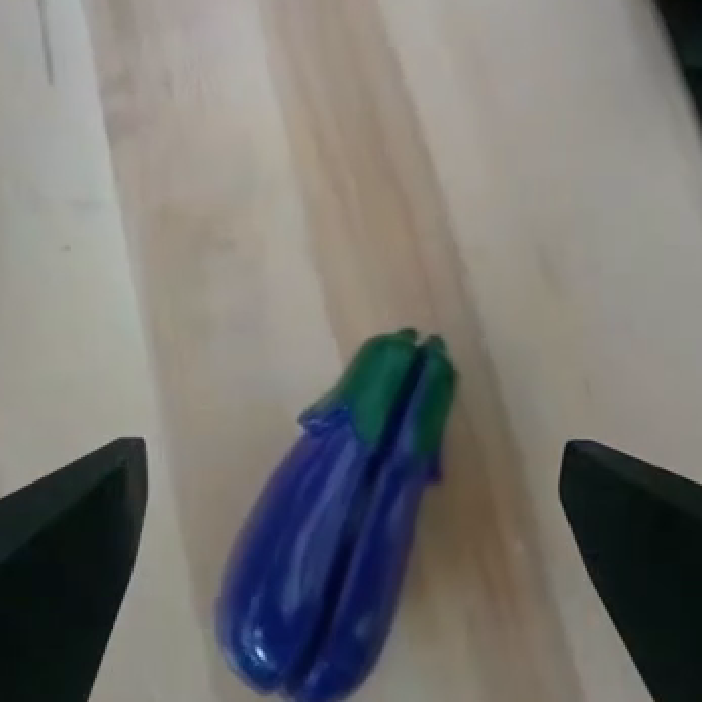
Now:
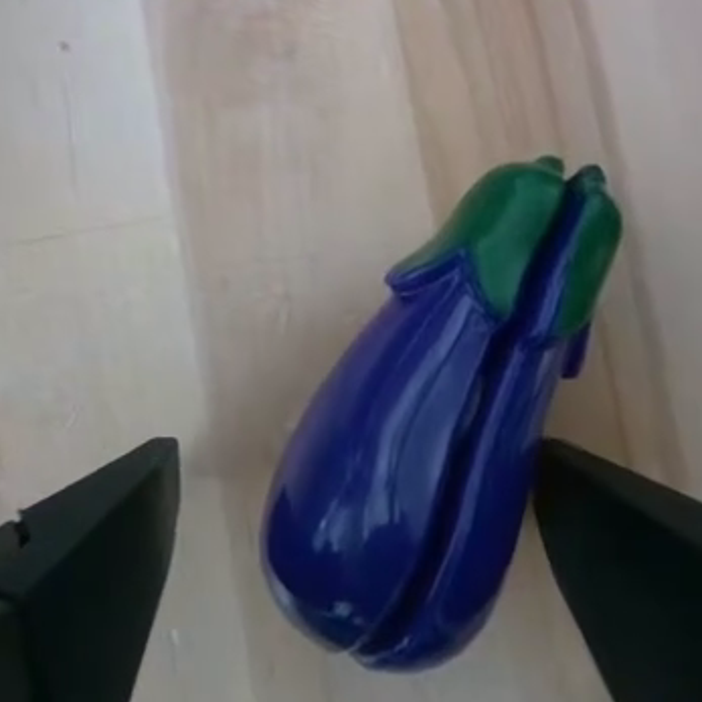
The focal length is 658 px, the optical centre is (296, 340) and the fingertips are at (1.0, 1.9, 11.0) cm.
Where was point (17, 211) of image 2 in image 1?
[32, 369]
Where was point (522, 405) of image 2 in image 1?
[390, 508]
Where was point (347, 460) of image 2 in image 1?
[274, 550]
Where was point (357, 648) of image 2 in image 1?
[283, 690]
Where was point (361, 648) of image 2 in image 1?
[285, 690]
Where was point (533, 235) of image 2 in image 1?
[393, 389]
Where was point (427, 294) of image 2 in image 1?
[327, 430]
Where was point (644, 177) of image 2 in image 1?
[497, 331]
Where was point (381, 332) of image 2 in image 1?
[297, 458]
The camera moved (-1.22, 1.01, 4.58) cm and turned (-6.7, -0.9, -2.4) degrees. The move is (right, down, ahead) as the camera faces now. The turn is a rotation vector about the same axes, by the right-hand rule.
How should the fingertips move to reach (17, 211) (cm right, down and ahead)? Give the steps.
Match in image 1: (32, 369)
Lens distortion: small
Corrected for the turn = (32, 369) rotated by (6.7, 0.9, 2.4) degrees = (44, 281)
Disparity in y = 281 - 211 = 70 px
Pixels from centre = 281 - 340 = -59 px
Depth = (focal length * move down - pixels from centre * move ahead) / disparity = (658 * 1.01 - (-59) * 4.58) / 70 = (664.58 - (-270.22)) / 70 = 934.8 / 70 = 13.4 cm
Right of the camera = (x - centre x) * depth / focal length = (17 - 296) * 13.4 / 658 = -5.7 cm
Down from the camera = (y - centre y) * depth / focal length = (211 - 340) * 13.4 / 658 = -2.6 cm
Offset = (right, down, depth) - fingertips = (-5.7, -2.6, 13.4) - (1.0, 1.9, 11.0) = (-6.7, -4.5, 2.4) cm
Is that point where the fingertips would close? no
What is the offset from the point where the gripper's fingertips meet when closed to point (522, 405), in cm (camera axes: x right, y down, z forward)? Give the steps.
Match in image 1: (390, 508)
Lens distortion: small
Corrected for the turn = (390, 508) rotated by (6.7, 0.9, 2.4) degrees = (393, 432)
Disparity in x = 393 - 522 = -129 px
Pixels from centre = 393 - 296 = 97 px
Depth = (focal length * move right - pixels from centre * move ahead) / disparity = (658 * (-1.22) - 97 * 4.58) / (-129) = (-802.76 - 444.26) / (-129) = -1247.02 / (-129) = 9.7 cm
Right of the camera = (x - centre x) * depth / focal length = (522 - 296) * 9.7 / 658 = 3.3 cm
Down from the camera = (y - centre y) * depth / focal length = (405 - 340) * 9.7 / 658 = 1.0 cm
Offset = (right, down, depth) - fingertips = (3.3, 1.0, 9.7) - (1.0, 1.9, 11.0) = (2.3, -0.9, -1.3) cm
Is that point where the fingertips would close? maybe
